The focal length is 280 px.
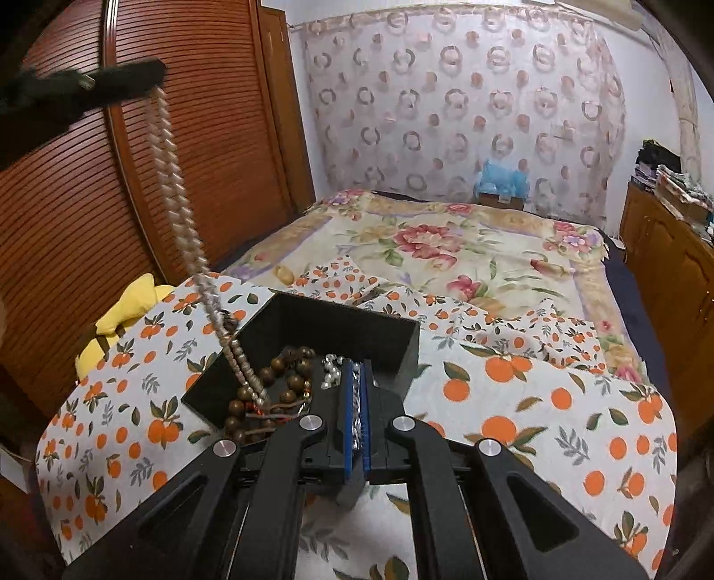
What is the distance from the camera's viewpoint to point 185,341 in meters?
0.289

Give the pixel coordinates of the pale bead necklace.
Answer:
(178, 200)

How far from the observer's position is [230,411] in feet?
0.637

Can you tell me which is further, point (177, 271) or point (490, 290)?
point (177, 271)

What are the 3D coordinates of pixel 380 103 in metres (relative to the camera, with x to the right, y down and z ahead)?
(0.176, -1.406, 1.580)

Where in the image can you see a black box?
(401, 338)

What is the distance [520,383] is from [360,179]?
212.8 cm

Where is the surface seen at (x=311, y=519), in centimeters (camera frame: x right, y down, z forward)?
(-2.9, 14.4, 13.7)

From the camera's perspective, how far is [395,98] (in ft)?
4.975

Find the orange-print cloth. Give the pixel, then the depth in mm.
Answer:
(557, 401), 167 mm

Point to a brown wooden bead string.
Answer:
[277,388]

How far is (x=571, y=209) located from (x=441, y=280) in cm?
147.2

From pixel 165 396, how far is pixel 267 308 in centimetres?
15.7

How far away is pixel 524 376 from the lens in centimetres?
19.3

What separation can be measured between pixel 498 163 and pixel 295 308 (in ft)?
6.225

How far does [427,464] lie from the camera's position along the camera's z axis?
0.199ft

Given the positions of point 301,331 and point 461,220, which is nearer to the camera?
point 301,331

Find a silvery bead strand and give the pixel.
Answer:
[355,401]

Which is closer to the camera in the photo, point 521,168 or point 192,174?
point 192,174

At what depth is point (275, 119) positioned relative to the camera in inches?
40.53

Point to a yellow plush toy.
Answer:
(130,307)

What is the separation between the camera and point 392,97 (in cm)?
152.2

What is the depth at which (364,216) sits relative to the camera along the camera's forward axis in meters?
1.213
